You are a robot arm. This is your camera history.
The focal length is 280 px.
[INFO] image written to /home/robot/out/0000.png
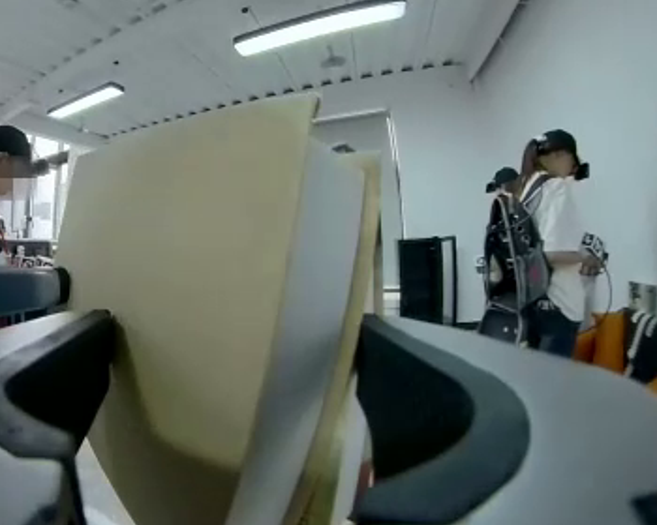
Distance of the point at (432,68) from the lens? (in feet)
9.4 feet
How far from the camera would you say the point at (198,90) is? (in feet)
8.5 feet
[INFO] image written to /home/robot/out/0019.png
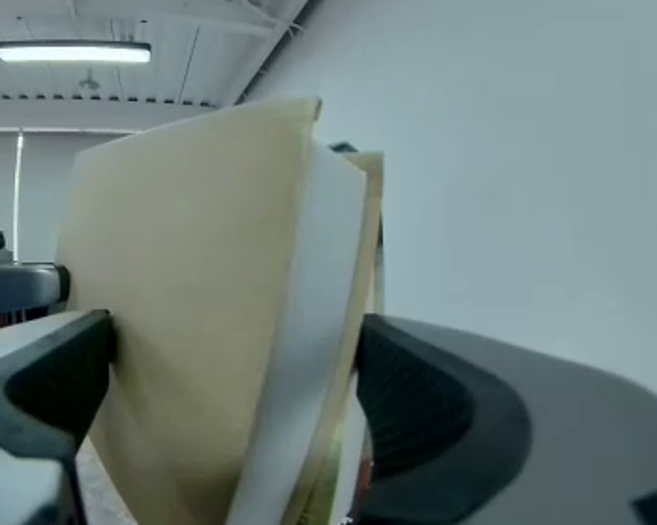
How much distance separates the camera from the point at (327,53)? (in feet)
4.8 feet
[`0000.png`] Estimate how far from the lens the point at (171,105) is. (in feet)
9.3 feet
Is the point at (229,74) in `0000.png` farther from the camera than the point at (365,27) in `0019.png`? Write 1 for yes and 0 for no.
1
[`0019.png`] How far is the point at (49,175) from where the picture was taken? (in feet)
7.2 feet
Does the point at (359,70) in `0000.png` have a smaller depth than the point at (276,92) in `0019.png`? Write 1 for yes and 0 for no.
0
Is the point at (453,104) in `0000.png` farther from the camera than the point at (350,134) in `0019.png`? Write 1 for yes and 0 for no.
1
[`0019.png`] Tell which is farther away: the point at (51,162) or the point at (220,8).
The point at (51,162)
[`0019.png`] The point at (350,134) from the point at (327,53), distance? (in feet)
1.9 feet
